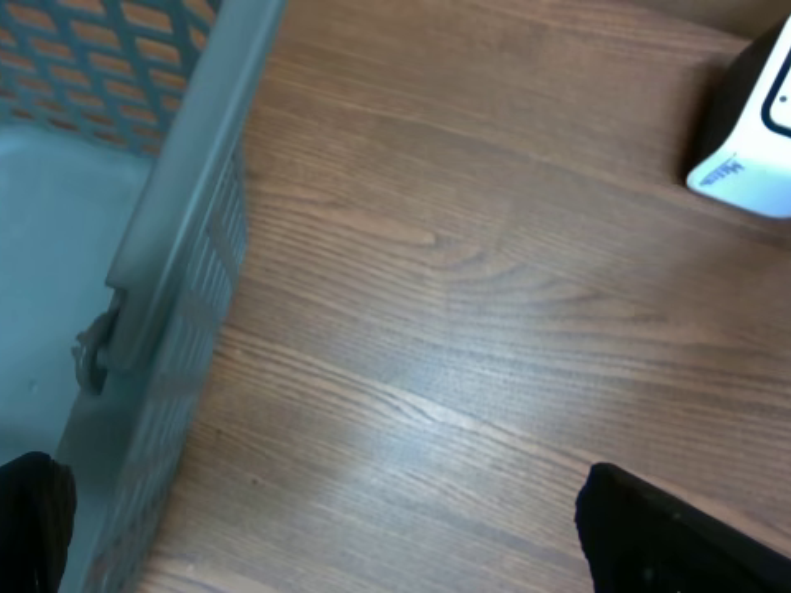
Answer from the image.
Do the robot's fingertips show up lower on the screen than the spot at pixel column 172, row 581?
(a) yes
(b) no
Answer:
b
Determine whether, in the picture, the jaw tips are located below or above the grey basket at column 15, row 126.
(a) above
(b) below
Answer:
b
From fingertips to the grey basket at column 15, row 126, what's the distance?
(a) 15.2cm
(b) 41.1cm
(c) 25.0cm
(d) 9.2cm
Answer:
b
